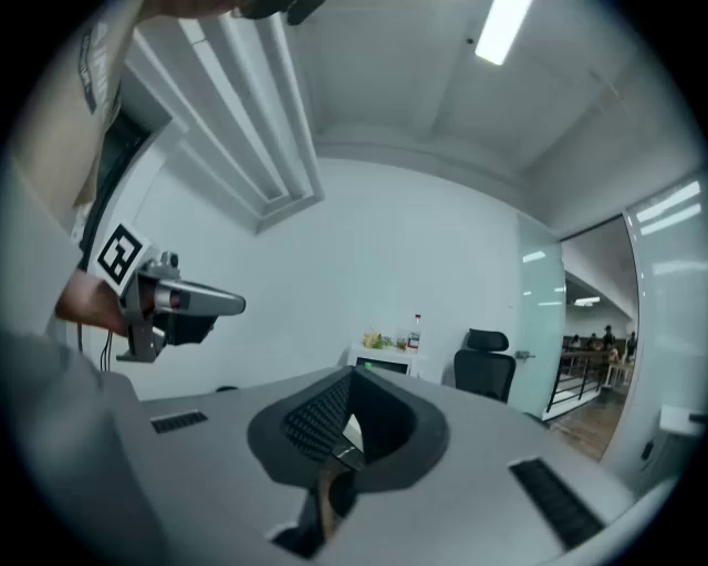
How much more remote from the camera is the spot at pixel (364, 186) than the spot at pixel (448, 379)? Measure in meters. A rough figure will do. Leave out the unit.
0.2
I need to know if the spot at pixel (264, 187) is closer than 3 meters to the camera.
Yes
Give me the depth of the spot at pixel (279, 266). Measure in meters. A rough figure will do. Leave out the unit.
1.2
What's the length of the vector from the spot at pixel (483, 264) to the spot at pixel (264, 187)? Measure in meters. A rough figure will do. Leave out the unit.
2.0
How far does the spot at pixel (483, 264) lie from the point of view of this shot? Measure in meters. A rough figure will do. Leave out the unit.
1.3
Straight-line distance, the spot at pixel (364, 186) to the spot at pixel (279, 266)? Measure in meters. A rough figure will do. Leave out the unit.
1.0
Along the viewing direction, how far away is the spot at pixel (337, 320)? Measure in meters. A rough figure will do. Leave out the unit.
1.2
